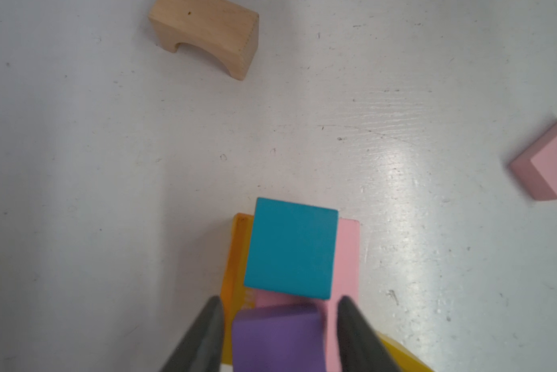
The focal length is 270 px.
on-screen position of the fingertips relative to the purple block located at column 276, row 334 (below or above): above
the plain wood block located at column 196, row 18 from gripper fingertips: 15.1 centimeters
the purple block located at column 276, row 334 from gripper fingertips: 0.8 centimeters
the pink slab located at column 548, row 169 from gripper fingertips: 20.2 centimeters
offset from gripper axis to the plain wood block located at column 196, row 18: 4.5 centimeters to the left; 8.5 centimeters up
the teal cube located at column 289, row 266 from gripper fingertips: 1.7 centimeters
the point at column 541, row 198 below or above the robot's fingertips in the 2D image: above
